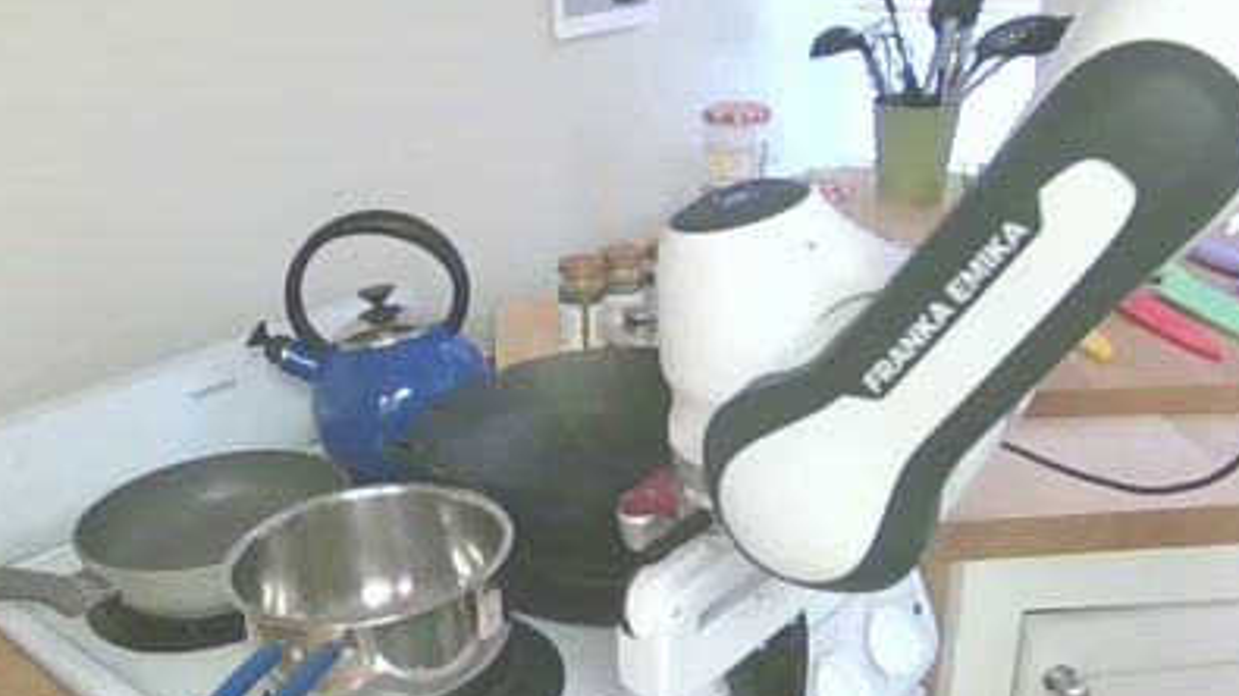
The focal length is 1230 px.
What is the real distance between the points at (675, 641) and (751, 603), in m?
0.059
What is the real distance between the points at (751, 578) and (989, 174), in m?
0.306
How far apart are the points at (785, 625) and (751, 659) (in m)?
0.030
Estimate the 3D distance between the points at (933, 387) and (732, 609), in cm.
24.4
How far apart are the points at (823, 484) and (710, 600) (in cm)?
18.4
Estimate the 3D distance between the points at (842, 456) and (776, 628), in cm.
24.5
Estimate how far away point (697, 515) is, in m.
0.641
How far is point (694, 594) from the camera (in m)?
0.627
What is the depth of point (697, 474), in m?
0.630
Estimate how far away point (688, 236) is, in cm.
57.6
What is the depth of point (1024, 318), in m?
0.415
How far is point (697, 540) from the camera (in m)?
0.641
